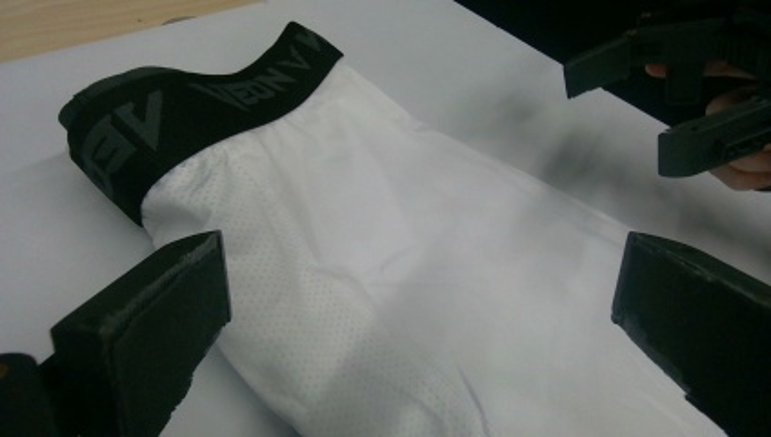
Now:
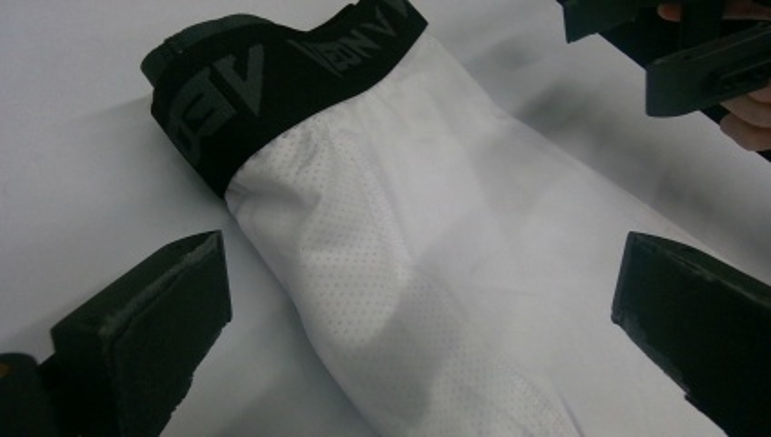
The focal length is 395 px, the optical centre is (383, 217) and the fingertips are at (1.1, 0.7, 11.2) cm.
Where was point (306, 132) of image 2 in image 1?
[203, 159]
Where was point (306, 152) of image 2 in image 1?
[201, 176]
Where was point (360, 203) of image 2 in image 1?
[257, 216]
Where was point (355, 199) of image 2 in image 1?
[251, 213]
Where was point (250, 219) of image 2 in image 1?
[162, 241]
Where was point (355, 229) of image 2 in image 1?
[250, 238]
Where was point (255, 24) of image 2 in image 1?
[157, 74]
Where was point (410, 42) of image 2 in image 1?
[324, 73]
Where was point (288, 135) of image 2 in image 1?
[186, 164]
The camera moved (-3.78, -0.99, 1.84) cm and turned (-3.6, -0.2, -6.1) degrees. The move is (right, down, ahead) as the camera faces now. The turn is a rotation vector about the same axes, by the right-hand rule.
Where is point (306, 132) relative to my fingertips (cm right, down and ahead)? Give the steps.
Same point in image 1: (203, 159)
Lens distortion: small
Corrected for the turn = (203, 159) rotated by (3.6, 0.2, 6.1) degrees = (211, 114)
Disparity in x = 211 - 306 = -95 px
Pixels from centre = 211 - 383 = -172 px
Depth = (focal length * move right - pixels from centre * move ahead) / disparity = (395 * (-3.78) - (-172) * 1.84) / (-95) = (-1493.1 - (-316.48)) / (-95) = -1176.62 / (-95) = 12.4 cm
Right of the camera = (x - centre x) * depth / focal length = (306 - 383) * 12.4 / 395 = -2.4 cm
Down from the camera = (y - centre y) * depth / focal length = (132 - 217) * 12.4 / 395 = -2.7 cm
From the fingertips = (right, down, depth) - fingertips = (-2.4, -2.7, 12.4) - (1.1, 0.7, 11.2) = (-3.5, -3.4, 1.2) cm
Between the fingers? no
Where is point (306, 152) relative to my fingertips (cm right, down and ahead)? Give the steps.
Same point in image 1: (201, 176)
Lens distortion: small
Corrected for the turn = (201, 176) rotated by (3.6, 0.2, 6.1) degrees = (208, 132)
Disparity in x = 208 - 306 = -98 px
Pixels from centre = 208 - 383 = -175 px
Depth = (focal length * move right - pixels from centre * move ahead) / disparity = (395 * (-3.78) - (-175) * 1.84) / (-98) = (-1493.1 - (-322)) / (-98) = -1171.1 / (-98) = 11.9 cm
Right of the camera = (x - centre x) * depth / focal length = (306 - 383) * 11.9 / 395 = -2.3 cm
Down from the camera = (y - centre y) * depth / focal length = (152 - 217) * 11.9 / 395 = -2.0 cm
From the fingertips = (right, down, depth) - fingertips = (-2.3, -2.0, 11.9) - (1.1, 0.7, 11.2) = (-3.4, -2.7, 0.7) cm
Between the fingers? no
